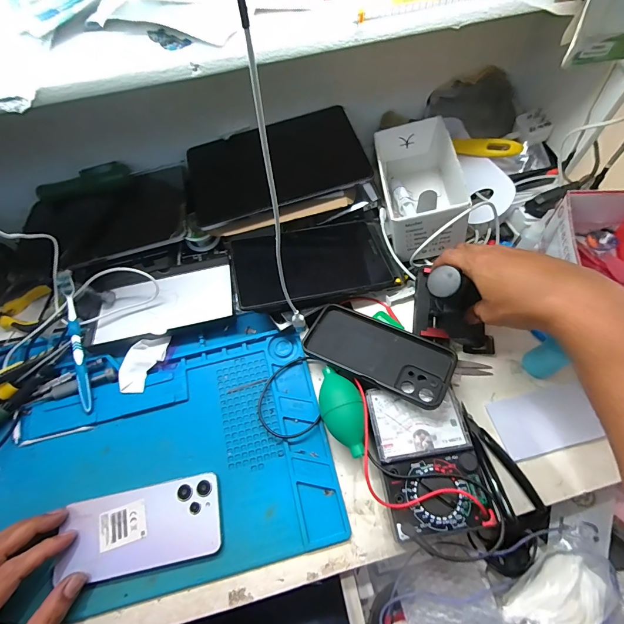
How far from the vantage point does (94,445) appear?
0.410 meters

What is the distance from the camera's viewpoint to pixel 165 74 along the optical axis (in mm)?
283

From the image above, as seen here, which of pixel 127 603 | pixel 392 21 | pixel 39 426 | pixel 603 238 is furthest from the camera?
pixel 603 238

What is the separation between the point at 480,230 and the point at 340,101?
0.295 m

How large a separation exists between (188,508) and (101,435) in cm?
14.7

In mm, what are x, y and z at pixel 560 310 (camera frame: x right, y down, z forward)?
(192, -1, 261)

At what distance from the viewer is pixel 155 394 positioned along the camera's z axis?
0.426m

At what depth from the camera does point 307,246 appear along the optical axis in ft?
1.769

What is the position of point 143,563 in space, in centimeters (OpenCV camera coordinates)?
(-17.3, 25.9, 34.6)

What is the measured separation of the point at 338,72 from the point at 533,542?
66.3 centimetres

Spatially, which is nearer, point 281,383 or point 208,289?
point 281,383

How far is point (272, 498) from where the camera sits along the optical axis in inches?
14.64

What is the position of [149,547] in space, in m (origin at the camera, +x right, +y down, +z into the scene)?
(-0.169, 0.246, 0.351)

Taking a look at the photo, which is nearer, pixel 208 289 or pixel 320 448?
pixel 320 448

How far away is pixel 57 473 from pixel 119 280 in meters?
0.253

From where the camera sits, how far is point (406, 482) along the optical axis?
34.3 cm

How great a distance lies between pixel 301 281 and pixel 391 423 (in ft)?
0.911

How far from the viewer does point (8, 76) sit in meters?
0.375

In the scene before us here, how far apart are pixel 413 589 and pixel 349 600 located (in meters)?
0.087

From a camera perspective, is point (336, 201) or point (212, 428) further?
point (336, 201)

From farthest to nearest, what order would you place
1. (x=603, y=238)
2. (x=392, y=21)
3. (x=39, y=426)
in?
1. (x=603, y=238)
2. (x=39, y=426)
3. (x=392, y=21)

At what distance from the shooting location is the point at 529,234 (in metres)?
0.454

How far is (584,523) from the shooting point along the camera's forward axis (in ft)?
1.334
